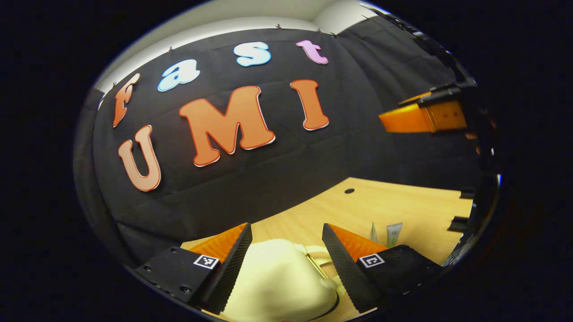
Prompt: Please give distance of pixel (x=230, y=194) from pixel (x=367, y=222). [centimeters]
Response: About 59.3 cm.

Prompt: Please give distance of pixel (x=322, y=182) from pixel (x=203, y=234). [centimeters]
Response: About 74.7 cm.

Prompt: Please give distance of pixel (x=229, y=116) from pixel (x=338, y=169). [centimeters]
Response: About 66.0 cm.

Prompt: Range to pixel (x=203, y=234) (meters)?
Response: Roughly 0.594 m from the viewpoint.

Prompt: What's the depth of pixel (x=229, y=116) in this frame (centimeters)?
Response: 55.3 cm from the camera.

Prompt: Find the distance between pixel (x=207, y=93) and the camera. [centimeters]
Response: About 50.6 cm.

